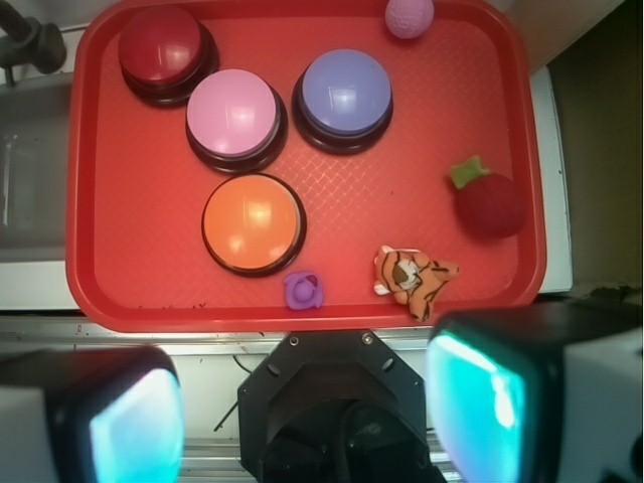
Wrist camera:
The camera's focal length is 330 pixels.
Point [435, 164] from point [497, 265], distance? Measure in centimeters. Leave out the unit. 10.5
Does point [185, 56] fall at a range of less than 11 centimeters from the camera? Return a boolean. false
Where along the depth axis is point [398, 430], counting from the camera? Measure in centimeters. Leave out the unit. 18.9
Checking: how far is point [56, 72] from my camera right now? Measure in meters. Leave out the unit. 0.299
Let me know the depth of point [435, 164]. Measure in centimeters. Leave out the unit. 29.1
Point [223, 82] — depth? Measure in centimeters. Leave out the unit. 26.0
